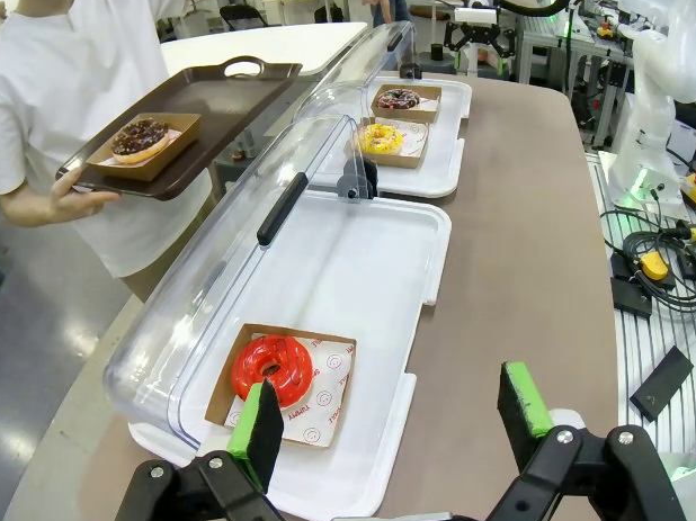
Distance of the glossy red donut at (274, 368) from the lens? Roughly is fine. Close to 0.43 m.
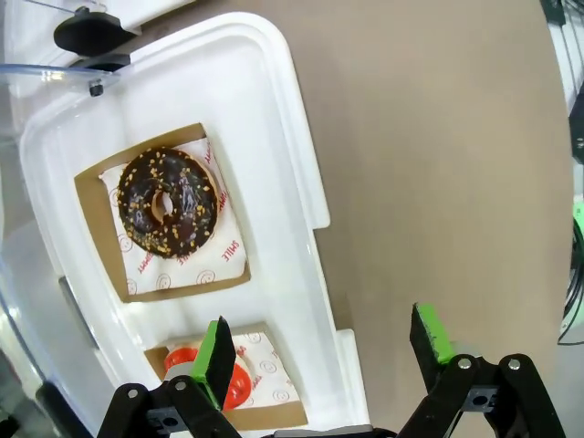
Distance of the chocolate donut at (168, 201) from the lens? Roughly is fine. Close to 0.26 m.
